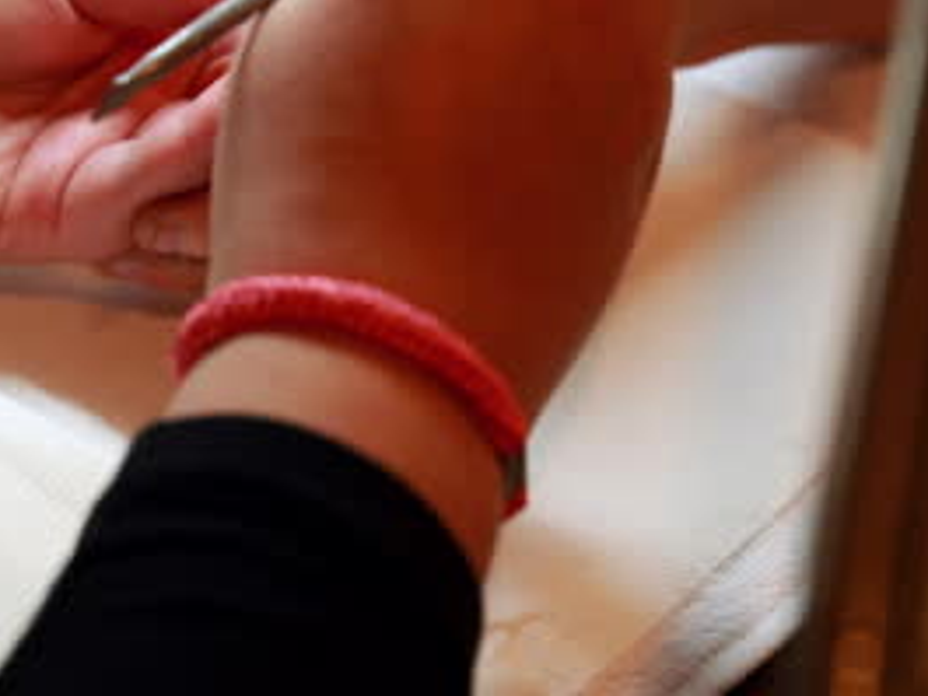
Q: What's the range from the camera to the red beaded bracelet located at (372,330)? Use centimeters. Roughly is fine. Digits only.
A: 39
